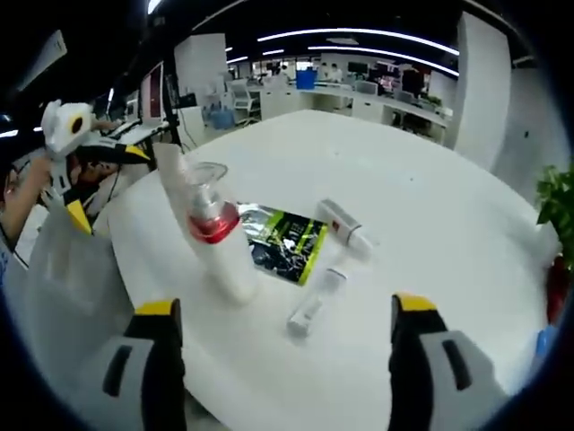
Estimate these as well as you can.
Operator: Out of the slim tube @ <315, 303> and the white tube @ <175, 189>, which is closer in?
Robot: The white tube is nearer the lens.
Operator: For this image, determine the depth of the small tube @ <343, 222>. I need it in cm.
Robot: It's roughly 27.2 cm from the lens.
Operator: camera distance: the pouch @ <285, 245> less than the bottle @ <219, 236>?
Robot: No.
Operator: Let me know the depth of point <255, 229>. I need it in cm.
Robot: Point <255, 229> sits about 30.1 cm away.
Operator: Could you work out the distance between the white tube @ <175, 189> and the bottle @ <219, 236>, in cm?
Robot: roughly 6.0 cm
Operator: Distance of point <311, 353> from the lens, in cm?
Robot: Roughly 16.2 cm.
